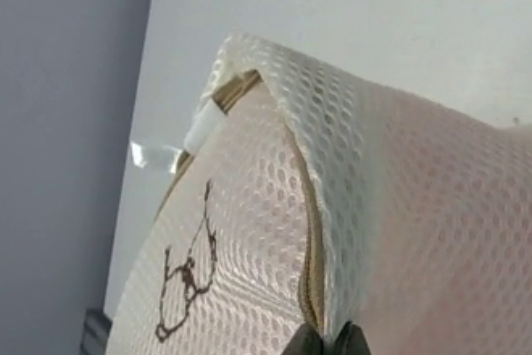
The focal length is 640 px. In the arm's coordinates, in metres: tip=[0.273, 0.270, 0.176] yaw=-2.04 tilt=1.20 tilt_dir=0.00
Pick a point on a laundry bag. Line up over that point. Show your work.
Laundry bag: pixel (500, 265)
Where the gripper would land: (398, 335)
Gap right in the image ≈ 0.009 m
Gap up in the image ≈ 0.019 m
Image right, in the arm's axes = (cos(yaw), sin(yaw)) = (cos(-2.04), sin(-2.04)) = (-0.452, -0.892)
Image up, in the arm's axes = (-sin(yaw), cos(yaw)) = (0.892, -0.452)
Move = gap right × image right + gap up × image up = 0.009 × (-0.452, -0.892) + 0.019 × (0.892, -0.452) = (0.013, -0.017) m
Goal = tip + move = (0.273, 0.270) + (0.013, -0.017) = (0.286, 0.253) m
Distance to move = √(0.013² + (-0.017)²) = 0.021 m
Lined up before moving (within 0.02 m)? 0.021 ≥ 0.02, so no
